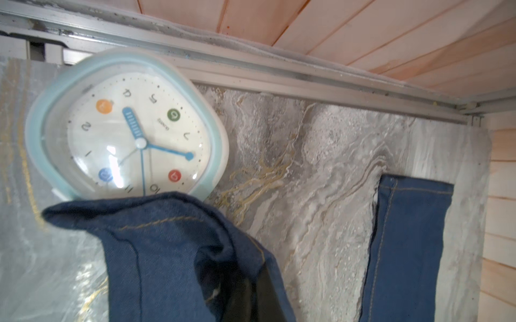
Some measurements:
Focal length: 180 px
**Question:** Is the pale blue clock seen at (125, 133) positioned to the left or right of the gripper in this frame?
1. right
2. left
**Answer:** 2

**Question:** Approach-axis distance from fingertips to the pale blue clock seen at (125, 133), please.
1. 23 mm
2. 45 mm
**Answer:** 2

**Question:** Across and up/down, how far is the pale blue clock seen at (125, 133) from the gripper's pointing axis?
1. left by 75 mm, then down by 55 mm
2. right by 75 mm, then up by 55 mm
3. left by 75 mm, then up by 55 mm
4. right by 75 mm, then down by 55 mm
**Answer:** 3

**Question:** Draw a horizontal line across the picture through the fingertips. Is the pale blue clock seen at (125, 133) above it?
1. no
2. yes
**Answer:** 2

